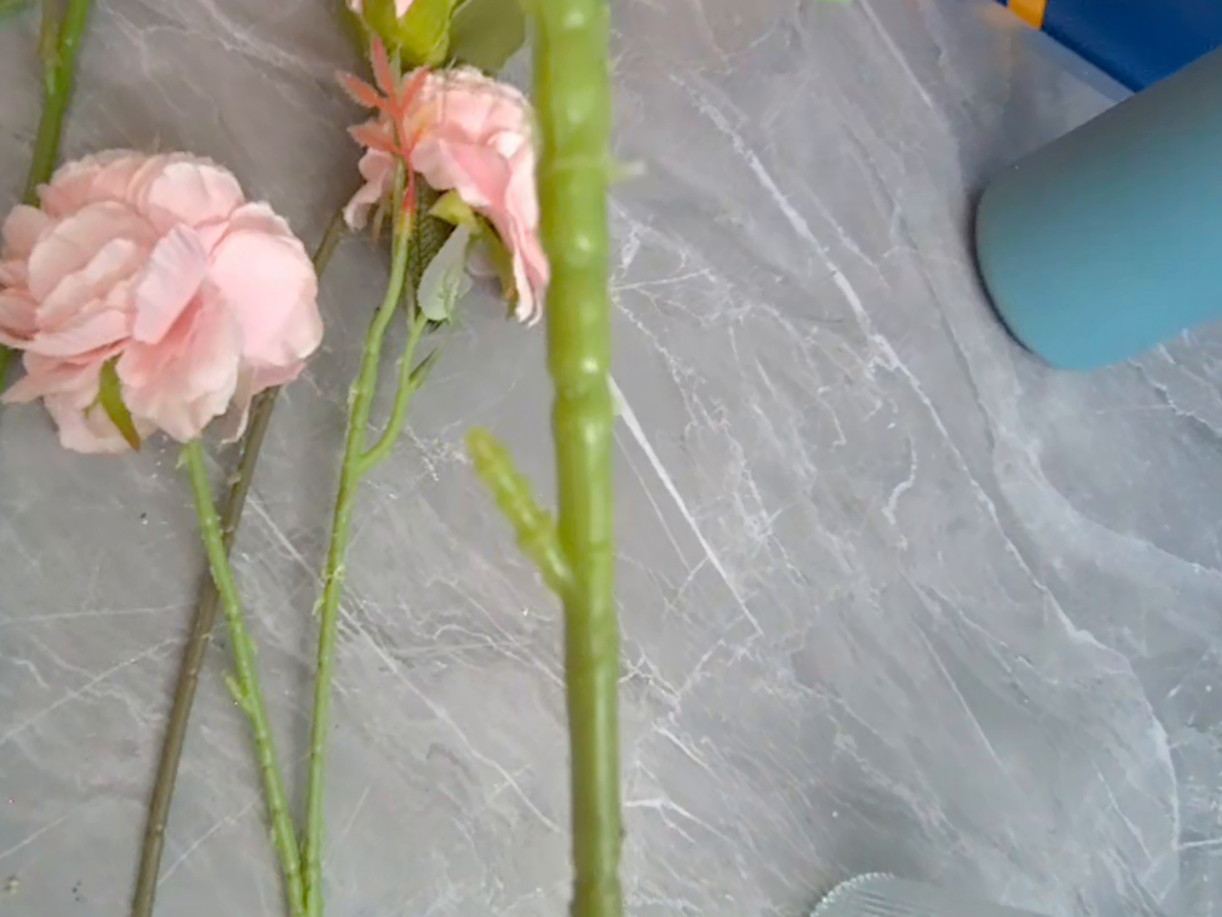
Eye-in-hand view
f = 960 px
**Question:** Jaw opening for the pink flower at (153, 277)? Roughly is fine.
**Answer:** 0.07 meters

